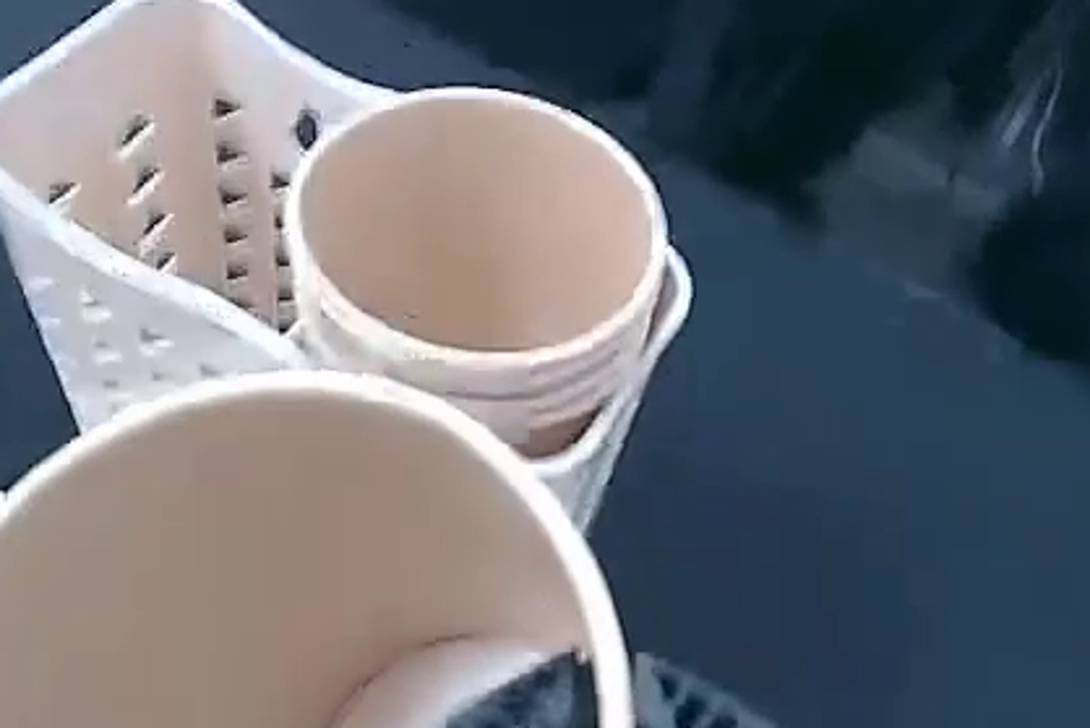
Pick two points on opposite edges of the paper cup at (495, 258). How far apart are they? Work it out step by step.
True span: about 7.8 cm
Opposite edges: (299, 173), (648, 325)
Apparent span = sqrt((648 - 299)^2 + (325 - 173)^2) = 381 px
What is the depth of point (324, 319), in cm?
24.0
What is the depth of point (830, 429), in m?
0.459
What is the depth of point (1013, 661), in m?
0.425
